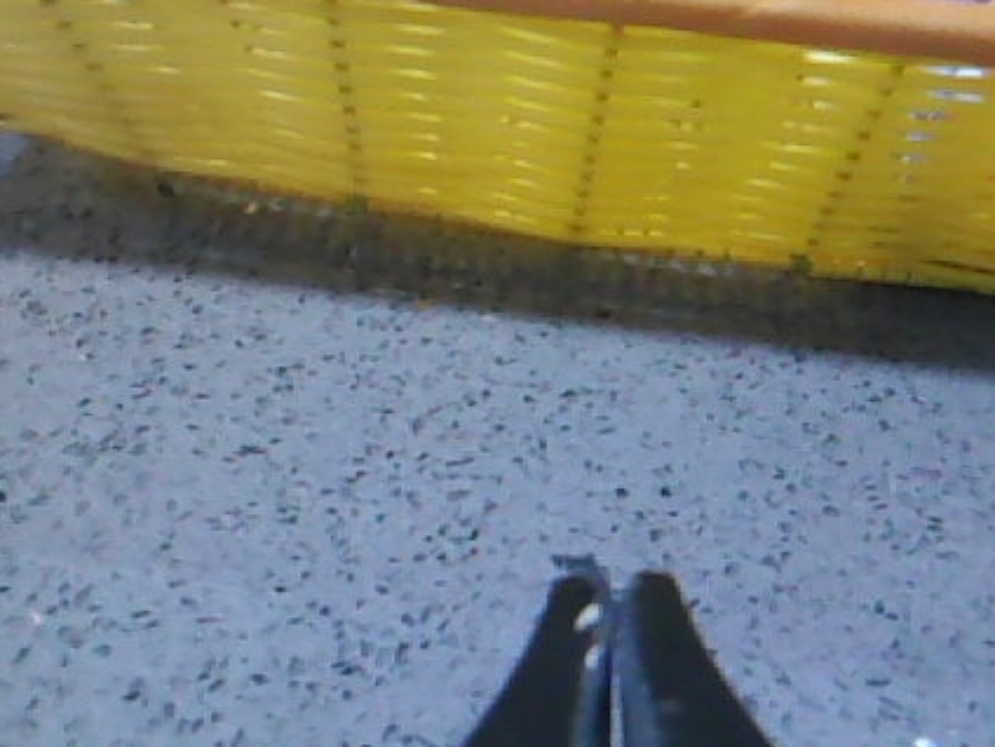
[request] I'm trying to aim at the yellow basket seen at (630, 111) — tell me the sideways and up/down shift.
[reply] 0.003 meters to the right, then 0.039 meters up.
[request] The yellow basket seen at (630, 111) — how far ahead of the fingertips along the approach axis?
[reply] 0.098 meters.
